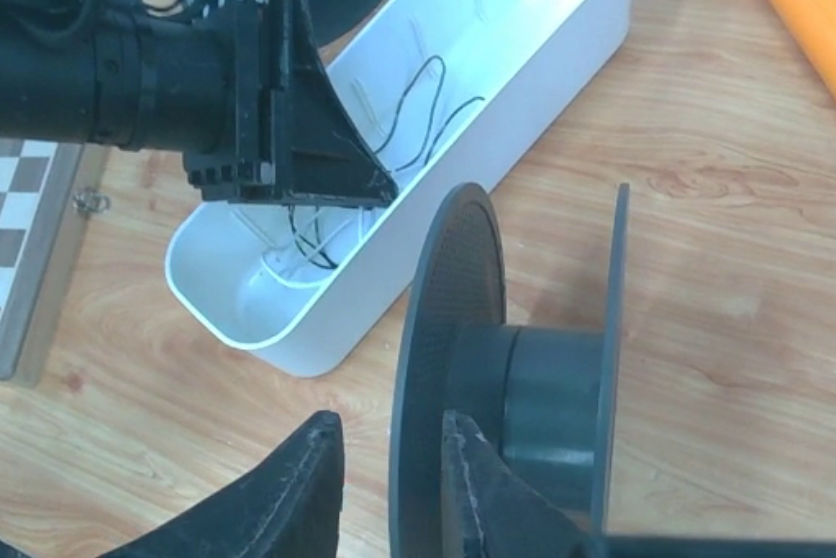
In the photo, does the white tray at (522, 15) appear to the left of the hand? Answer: No
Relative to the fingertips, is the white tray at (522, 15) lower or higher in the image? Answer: Higher
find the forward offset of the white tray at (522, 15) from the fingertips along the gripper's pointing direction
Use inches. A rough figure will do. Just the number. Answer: 16
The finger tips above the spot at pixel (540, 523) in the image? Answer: Yes
